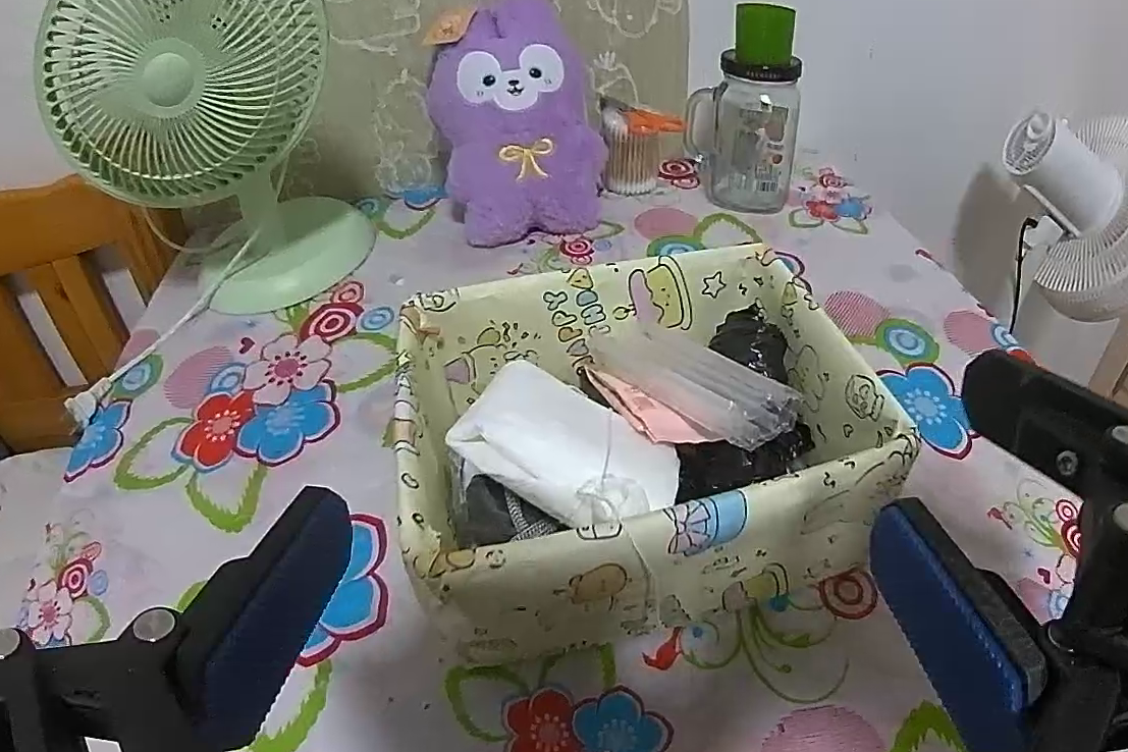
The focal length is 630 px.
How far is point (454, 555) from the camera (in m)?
0.18
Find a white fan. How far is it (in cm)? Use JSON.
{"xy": [1117, 193], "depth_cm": 57.4}
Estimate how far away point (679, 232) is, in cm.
52.9
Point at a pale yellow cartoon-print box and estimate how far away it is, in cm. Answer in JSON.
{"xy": [676, 565], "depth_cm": 20.2}
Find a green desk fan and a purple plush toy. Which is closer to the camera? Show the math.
Green desk fan: at (182, 36), depth ≈ 28.5 cm
Purple plush toy: at (511, 87), depth ≈ 48.5 cm
Depths: 28.5 < 48.5
Answer: green desk fan
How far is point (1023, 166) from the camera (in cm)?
60.9
